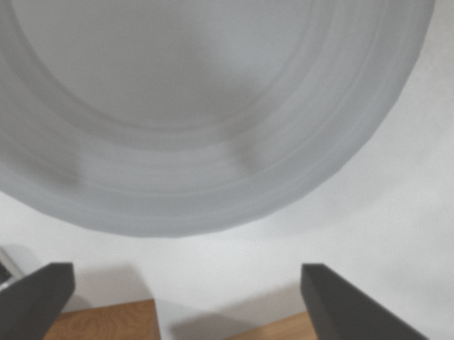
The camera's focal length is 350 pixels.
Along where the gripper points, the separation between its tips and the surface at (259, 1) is 7.0 cm.
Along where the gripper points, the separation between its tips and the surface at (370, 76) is 6.1 cm.
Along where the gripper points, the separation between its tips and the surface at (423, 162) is 8.1 cm.
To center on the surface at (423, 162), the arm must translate right.
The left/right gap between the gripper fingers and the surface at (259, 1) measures 2.7 cm to the right.
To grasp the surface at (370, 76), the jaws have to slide right.
